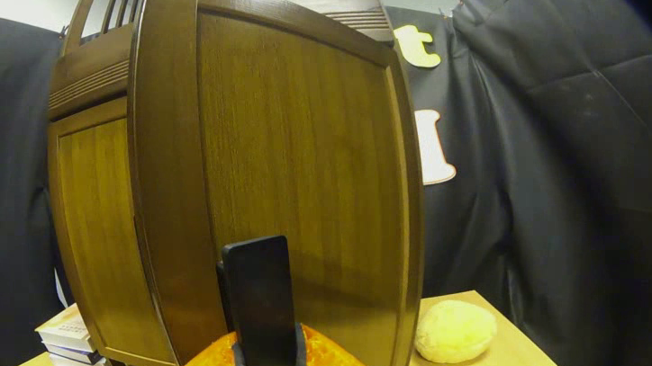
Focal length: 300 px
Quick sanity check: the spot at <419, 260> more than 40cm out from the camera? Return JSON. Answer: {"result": false}
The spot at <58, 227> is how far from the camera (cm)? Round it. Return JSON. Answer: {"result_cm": 32}
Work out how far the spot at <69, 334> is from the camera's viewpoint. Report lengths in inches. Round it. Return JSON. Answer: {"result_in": 13}
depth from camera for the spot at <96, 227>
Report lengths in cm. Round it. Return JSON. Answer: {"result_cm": 33}
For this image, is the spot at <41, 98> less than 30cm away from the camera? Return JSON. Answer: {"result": false}
